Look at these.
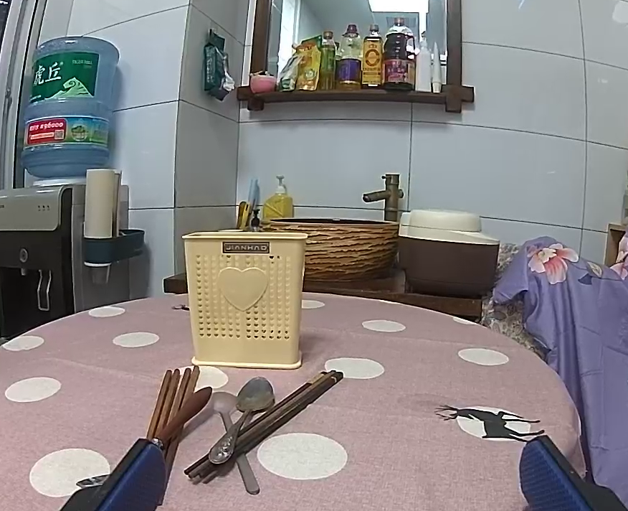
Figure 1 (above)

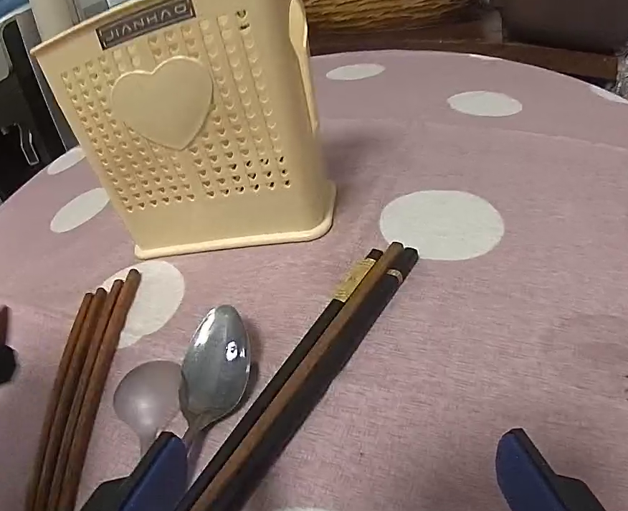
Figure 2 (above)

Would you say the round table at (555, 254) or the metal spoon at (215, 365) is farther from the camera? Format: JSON {"result": "round table"}
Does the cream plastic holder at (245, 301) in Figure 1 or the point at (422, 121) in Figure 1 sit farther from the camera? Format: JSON {"result": "point at (422, 121) in Figure 1"}
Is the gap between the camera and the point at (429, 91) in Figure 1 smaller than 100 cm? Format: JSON {"result": false}
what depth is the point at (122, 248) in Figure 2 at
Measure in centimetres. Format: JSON {"result_cm": 29.9}
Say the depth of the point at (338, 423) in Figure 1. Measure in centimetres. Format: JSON {"result_cm": 37.8}
